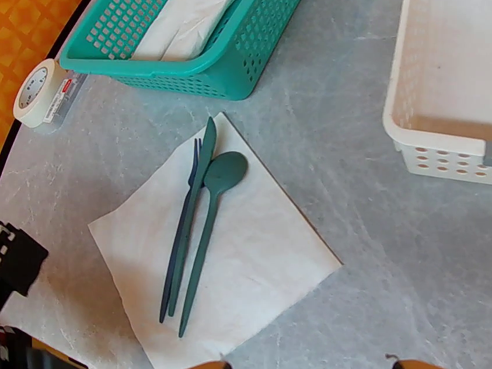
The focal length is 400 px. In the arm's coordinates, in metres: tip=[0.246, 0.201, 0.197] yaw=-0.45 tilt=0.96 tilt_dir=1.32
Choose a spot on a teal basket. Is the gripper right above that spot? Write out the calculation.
Teal basket: pixel (129, 65)
Spot straight below the gripper: (384, 354)
Error right in the image ≈ -0.189 m
Error up in the image ≈ 0.232 m
Image right, in the arm's axes = (cos(yaw), sin(yaw)) = (cos(-0.45), sin(-0.45)) = (0.900, -0.435)
Image up, in the arm's axes = (-sin(yaw), cos(yaw)) = (0.435, 0.900)
Move = error right × image right + error up × image up = -0.189 × (0.900, -0.435) + 0.232 × (0.435, 0.900) = (-0.069, 0.291) m
Target = tip + move = (0.246, 0.201) + (-0.069, 0.291) = (0.177, 0.492) m
Length of the move = √((-0.069)² + 0.291²) = 0.299 m
Lined up (within 0.02 m)? 0.299 ≥ 0.02, so no
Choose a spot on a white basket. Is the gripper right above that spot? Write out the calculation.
White basket: pixel (404, 28)
Spot straight below the gripper: (384, 354)
Error right in the image ≈ 0.045 m
Error up in the image ≈ 0.212 m
Image right, in the arm's axes = (cos(yaw), sin(yaw)) = (cos(-0.45), sin(-0.45)) = (0.900, -0.435)
Image up, in the arm's axes = (-sin(yaw), cos(yaw)) = (0.435, 0.900)
Move = error right × image right + error up × image up = 0.045 × (0.900, -0.435) + 0.212 × (0.435, 0.900) = (0.133, 0.171) m
Target = tip + move = (0.246, 0.201) + (0.133, 0.171) = (0.379, 0.372) m
Length of the move = √(0.133² + 0.171²) = 0.217 m
Lined up (within 0.02 m)? 0.217 ≥ 0.02, so no
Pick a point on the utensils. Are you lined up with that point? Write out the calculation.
Utensils: pixel (184, 226)
Spot straight below the gripper: (384, 354)
Error right in the image ≈ -0.169 m
Error up in the image ≈ 0.114 m
Image right, in the arm's axes = (cos(yaw), sin(yaw)) = (cos(-0.45), sin(-0.45)) = (0.900, -0.435)
Image up, in the arm's axes = (-sin(yaw), cos(yaw)) = (0.435, 0.900)
Move = error right × image right + error up × image up = -0.169 × (0.900, -0.435) + 0.114 × (0.435, 0.900) = (-0.103, 0.176) m
Target = tip + move = (0.246, 0.201) + (-0.103, 0.176) = (0.143, 0.377) m
Length of the move = √((-0.103)² + 0.176²) = 0.204 m
Lined up (within 0.02 m)? 0.204 ≥ 0.02, so no
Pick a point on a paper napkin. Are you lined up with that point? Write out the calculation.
Paper napkin: pixel (269, 249)
Spot straight below the gripper: (384, 354)
Error right in the image ≈ -0.087 m
Error up in the image ≈ 0.089 m
Image right, in the arm's axes = (cos(yaw), sin(yaw)) = (cos(-0.45), sin(-0.45)) = (0.900, -0.435)
Image up, in the arm's axes = (-sin(yaw), cos(yaw)) = (0.435, 0.900)
Move = error right × image right + error up × image up = -0.087 × (0.900, -0.435) + 0.089 × (0.435, 0.900) = (-0.040, 0.118) m
Target = tip + move = (0.246, 0.201) + (-0.040, 0.118) = (0.206, 0.319) m
Length of the move = √((-0.040)² + 0.118²) = 0.125 m
Lined up (within 0.02 m)? 0.125 ≥ 0.02, so no
